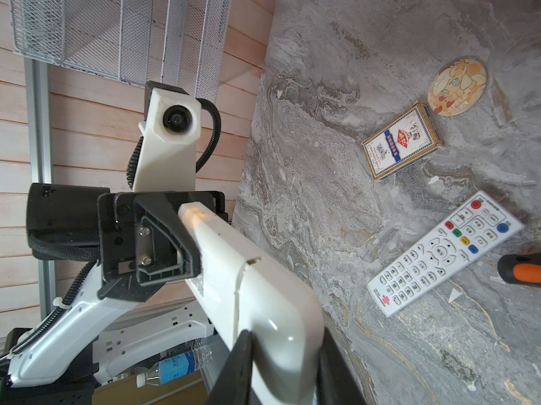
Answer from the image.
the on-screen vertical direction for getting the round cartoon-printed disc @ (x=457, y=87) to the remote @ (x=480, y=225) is down
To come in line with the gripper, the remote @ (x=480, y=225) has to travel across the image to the left.
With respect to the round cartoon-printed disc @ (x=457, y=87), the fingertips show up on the left side of the frame.
